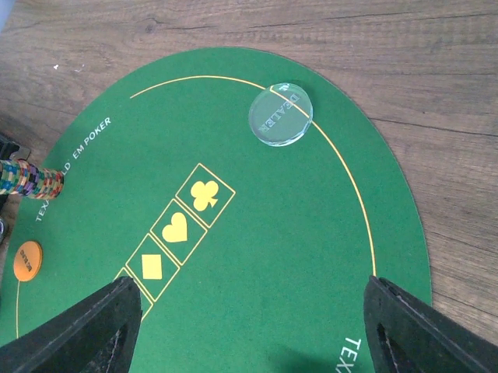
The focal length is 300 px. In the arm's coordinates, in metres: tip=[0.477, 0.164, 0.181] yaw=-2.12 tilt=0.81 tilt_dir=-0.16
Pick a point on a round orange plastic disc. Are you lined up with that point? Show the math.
Round orange plastic disc: at (28, 256)
Going straight down, the gripper lands at: (327, 285)
Offset right in the picture ≈ -0.365 m
Offset up in the picture ≈ 0.027 m
Picture right, in the arm's axes = (cos(yaw), sin(yaw)) = (cos(-2.12), sin(-2.12)) = (-0.522, -0.853)
Picture up, in the arm's axes = (-sin(yaw), cos(yaw)) = (0.853, -0.522)
Move = offset right × picture right + offset up × picture up = -0.365 × (-0.522, -0.853) + 0.027 × (0.853, -0.522) = (0.214, 0.297) m
Goal = tip + move = (0.477, 0.164) + (0.214, 0.297) = (0.691, 0.461) m
Length of the move = √(0.214² + 0.297²) = 0.366 m
Lined up (within 0.02 m)? 0.366 ≥ 0.02, so no
